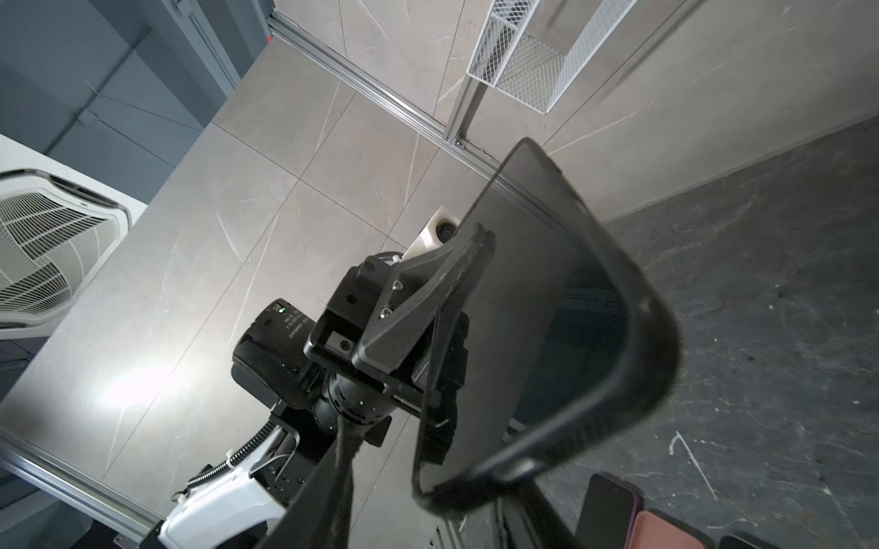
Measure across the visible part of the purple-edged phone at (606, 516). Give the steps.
Real size ~ 6.1 cm
Edges: (582, 507), (631, 525)
Size in the image = sqrt((631 - 582)**2 + (525 - 507)**2) = 52 px
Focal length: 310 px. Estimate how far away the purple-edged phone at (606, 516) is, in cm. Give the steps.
Depth = focal length * real size / size in the image = 310 * 6.1 / 52 = 36.4 cm
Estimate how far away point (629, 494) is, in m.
0.351
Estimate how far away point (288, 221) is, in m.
0.737
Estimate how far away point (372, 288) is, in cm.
18.9
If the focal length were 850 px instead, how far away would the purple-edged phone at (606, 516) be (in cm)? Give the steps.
Depth = focal length * real size / size in the image = 850 * 6.1 / 52 = 99.7 cm
